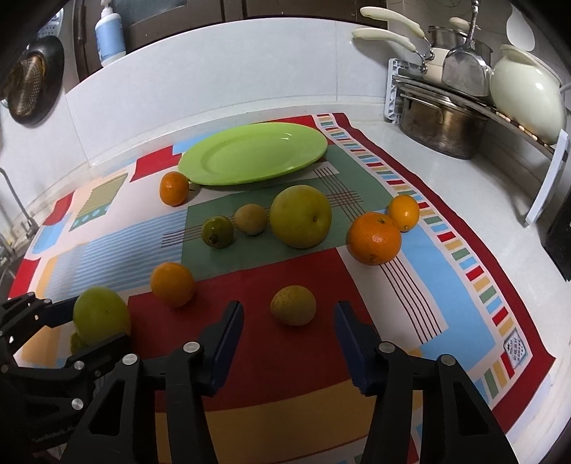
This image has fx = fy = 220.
What's the depth of the large yellow-green fruit at (x=301, y=221) in this frame? Answer: The estimated depth of the large yellow-green fruit at (x=301, y=221) from the camera is 15.3 centimeters.
Width across the small yellow fruit at (x=293, y=304), please. Answer: From the image, the width of the small yellow fruit at (x=293, y=304) is estimated at 2.8 centimeters.
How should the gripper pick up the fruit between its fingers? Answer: Close the fingers gently around its sides so it isn't bruised or squeezed out.
Could you check which is nearer to the camera, the small yellow fruit at (x=293, y=304) or the empty green plate at (x=249, y=153)? Answer: Weighing the small yellow fruit at (x=293, y=304) against the empty green plate at (x=249, y=153) for camera distance, the nearer is the small yellow fruit.
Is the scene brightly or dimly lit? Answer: Brightly lit
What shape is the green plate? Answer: Round and shallow
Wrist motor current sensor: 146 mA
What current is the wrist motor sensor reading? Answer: The wrist motor current sensor reads 146 mA.
What distance separates the patterned cloth at (x=464, y=257) from the camera? Answer: Relative to the camera, the patterned cloth at (x=464, y=257) sits at a depth of 16.2 centimeters.
